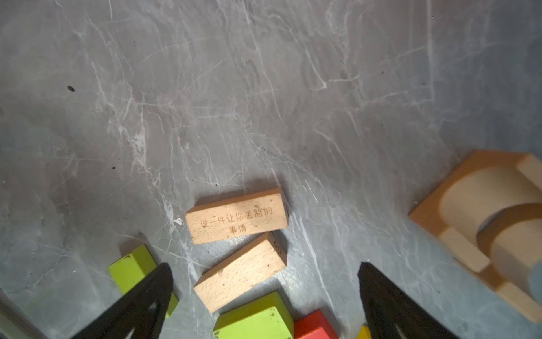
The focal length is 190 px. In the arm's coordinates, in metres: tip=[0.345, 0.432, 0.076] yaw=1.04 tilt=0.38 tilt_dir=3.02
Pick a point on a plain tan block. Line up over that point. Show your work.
Plain tan block: pixel (258, 260)
Going straight down, the gripper lands at: (272, 230)
Gap right in the picture ~ -0.011 m
Gap up in the picture ~ -0.023 m
Picture right, in the arm's axes = (cos(yaw), sin(yaw)) = (cos(1.04), sin(1.04)) = (0.506, 0.862)
Picture up, in the arm's axes = (-sin(yaw), cos(yaw)) = (-0.862, 0.506)
Move = gap right * picture right + gap up * picture up = -0.011 * (0.506, 0.862) + (-0.023) * (-0.862, 0.506) = (0.014, -0.021) m
Goal = tip + move = (0.345, 0.432) + (0.014, -0.021) = (0.359, 0.411) m
Length of the move = sqrt(0.014**2 + (-0.021)**2) = 0.025 m
Lined up before the move (within 0.02 m)? 0.025 >= 0.02, so no
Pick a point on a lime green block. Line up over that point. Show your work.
Lime green block: pixel (262, 319)
Going straight down, the gripper lands at: (272, 230)
Gap right in the picture ~ -0.008 m
Gap up in the picture ~ -0.070 m
Picture right, in the arm's axes = (cos(yaw), sin(yaw)) = (cos(1.04), sin(1.04)) = (0.506, 0.862)
Picture up, in the arm's axes = (-sin(yaw), cos(yaw)) = (-0.862, 0.506)
Move = gap right * picture right + gap up * picture up = -0.008 * (0.506, 0.862) + (-0.070) * (-0.862, 0.506) = (0.056, -0.042) m
Goal = tip + move = (0.345, 0.432) + (0.056, -0.042) = (0.401, 0.390) m
Length of the move = sqrt(0.056**2 + (-0.042)**2) = 0.070 m
Lined up before the move (within 0.02 m)? 0.070 >= 0.02, so no
